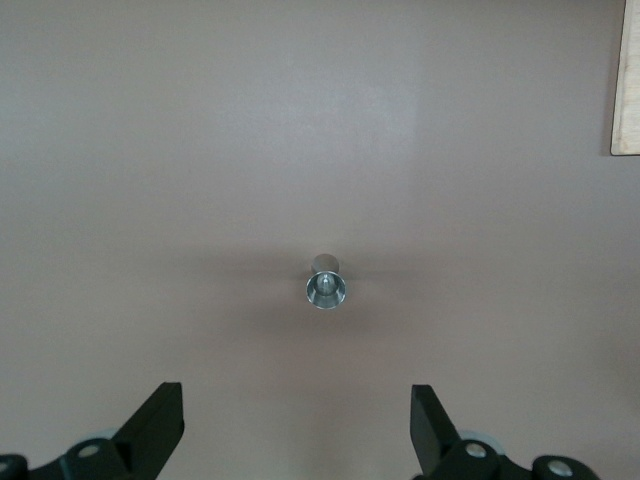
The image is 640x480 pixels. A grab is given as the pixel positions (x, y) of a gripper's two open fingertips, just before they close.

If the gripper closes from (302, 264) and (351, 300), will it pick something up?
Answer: Yes

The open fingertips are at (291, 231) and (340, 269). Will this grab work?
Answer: No

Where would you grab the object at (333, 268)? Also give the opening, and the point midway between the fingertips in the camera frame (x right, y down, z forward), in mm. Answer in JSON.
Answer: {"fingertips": [[299, 287], [352, 282]], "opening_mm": 68, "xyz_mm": [3, 53, 504]}

